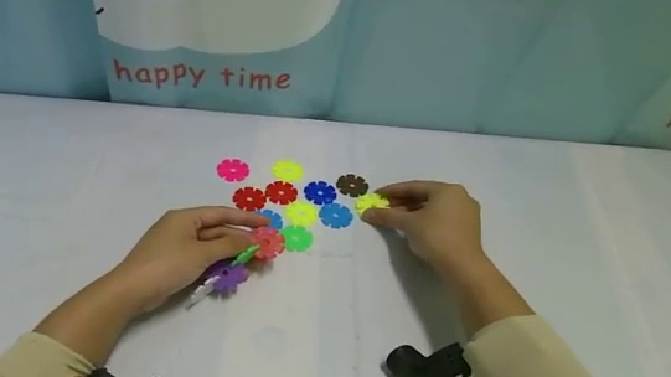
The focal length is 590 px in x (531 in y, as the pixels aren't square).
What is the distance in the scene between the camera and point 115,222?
49.9cm

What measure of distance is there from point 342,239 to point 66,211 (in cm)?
25.3

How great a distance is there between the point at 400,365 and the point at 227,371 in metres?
0.13

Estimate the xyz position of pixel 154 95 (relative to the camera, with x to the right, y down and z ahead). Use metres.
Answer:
(-0.197, -0.114, 0.632)

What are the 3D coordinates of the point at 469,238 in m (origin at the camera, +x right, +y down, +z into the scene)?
(0.107, 0.046, 0.501)

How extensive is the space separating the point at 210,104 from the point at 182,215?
0.23 m

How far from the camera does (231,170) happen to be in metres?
0.59

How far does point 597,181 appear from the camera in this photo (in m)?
0.70

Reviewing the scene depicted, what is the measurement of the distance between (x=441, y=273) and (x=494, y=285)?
0.133 feet

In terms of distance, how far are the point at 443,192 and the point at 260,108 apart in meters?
0.24

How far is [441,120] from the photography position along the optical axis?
2.315 feet

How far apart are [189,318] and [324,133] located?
29.4 cm

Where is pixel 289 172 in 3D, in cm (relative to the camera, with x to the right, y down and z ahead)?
(-4.8, -1.9, 60.6)

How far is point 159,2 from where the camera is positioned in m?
0.53

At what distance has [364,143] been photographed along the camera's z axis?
67.3cm

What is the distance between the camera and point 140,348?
0.44 m

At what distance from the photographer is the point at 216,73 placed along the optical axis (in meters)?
0.61

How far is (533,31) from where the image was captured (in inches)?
24.02
